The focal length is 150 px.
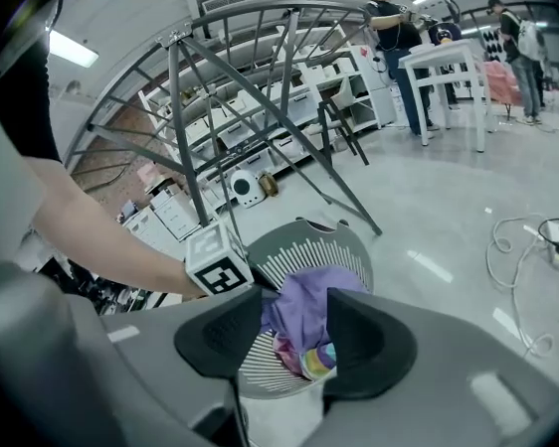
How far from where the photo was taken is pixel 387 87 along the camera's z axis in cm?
167.2

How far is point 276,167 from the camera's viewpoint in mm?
1875

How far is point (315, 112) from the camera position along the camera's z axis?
1675 mm

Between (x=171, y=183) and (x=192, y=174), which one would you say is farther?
(x=171, y=183)

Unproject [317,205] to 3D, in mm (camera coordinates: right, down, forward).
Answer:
(267, -128, 1022)

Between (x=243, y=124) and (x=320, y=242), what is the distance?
177.4 cm

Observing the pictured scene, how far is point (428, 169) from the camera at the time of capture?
66.9cm

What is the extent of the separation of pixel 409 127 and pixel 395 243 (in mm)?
2169

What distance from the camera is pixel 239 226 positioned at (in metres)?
1.420

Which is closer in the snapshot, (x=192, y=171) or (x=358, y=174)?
(x=192, y=171)

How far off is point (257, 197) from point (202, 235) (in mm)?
1467

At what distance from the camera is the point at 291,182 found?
170.9cm

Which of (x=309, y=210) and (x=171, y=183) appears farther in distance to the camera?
(x=171, y=183)

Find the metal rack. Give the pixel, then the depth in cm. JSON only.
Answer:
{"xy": [178, 105], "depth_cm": 25.3}

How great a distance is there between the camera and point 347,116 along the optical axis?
2.090 metres

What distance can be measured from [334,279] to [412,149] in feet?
4.687

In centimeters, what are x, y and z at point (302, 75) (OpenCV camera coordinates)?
(28.0, -205.4, 153.8)

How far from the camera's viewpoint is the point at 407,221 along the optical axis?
0.525 meters
